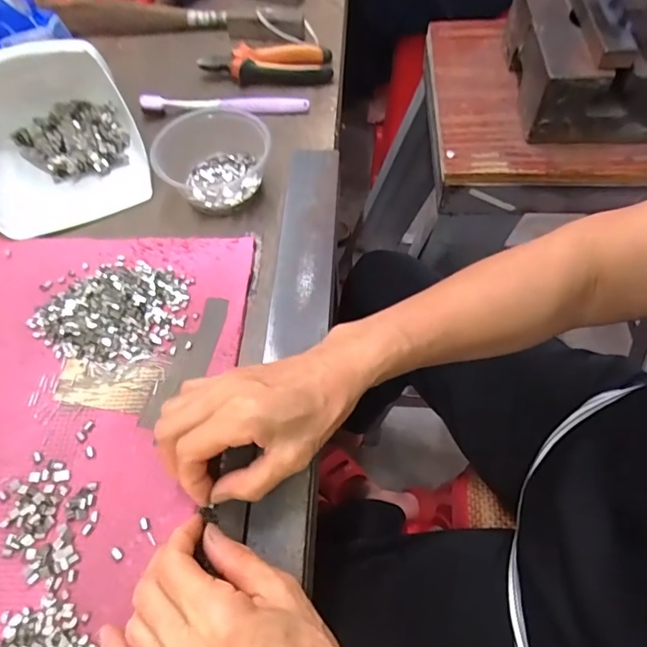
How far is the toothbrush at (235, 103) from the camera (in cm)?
53.9
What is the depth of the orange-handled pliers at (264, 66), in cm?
56.7
